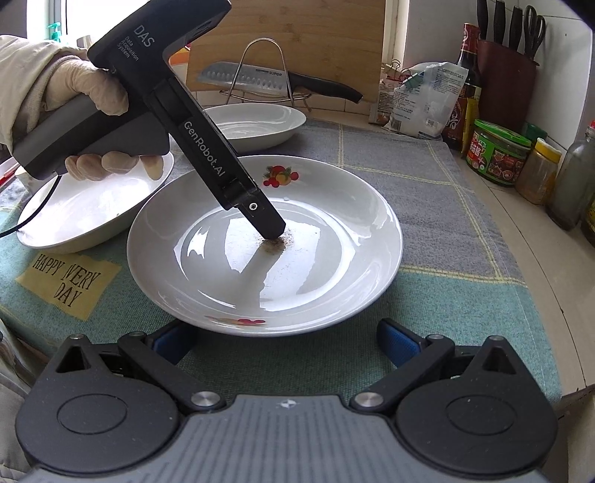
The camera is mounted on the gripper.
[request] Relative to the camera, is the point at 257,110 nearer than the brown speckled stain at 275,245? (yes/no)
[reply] no
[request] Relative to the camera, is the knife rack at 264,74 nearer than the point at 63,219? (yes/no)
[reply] no
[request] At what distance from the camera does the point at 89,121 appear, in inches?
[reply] The camera is 5.2 in from the point at 89,121.
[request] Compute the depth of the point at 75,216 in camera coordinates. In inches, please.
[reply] Roughly 8.6 in.
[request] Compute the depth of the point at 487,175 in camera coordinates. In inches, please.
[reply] It's roughly 12.7 in from the lens.
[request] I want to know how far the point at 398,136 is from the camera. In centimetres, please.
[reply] The camera is 39.8 cm from the point at 398,136.
